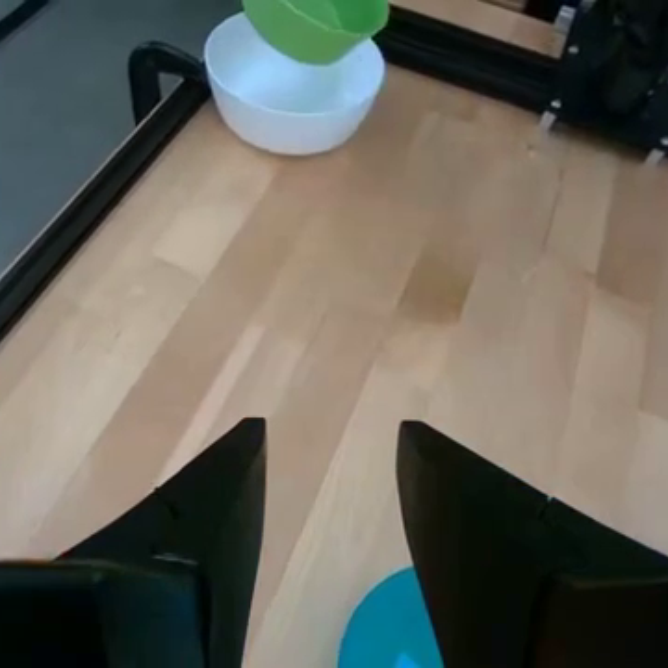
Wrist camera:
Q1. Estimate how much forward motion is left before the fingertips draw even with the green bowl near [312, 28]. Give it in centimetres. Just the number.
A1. 40

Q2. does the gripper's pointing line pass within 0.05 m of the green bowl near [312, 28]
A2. no

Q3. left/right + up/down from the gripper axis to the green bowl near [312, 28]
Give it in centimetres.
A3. right 2, up 12

